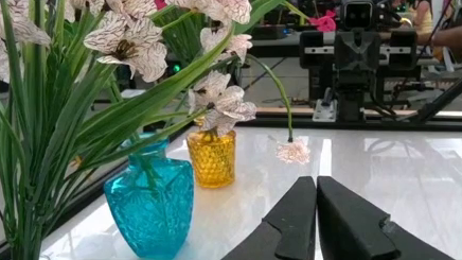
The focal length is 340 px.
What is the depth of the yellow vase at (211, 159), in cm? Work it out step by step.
Actual span ≈ 6.6 cm
Endpoints: (191, 159), (234, 159)
Span in pixels = 234 - 191 = 43 px
Depth = focal length × actual span / span in pixels = 340 × 6.6 / 43 = 52.2 cm
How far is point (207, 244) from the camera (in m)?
0.382
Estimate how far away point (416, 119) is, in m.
0.736
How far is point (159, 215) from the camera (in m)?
0.349
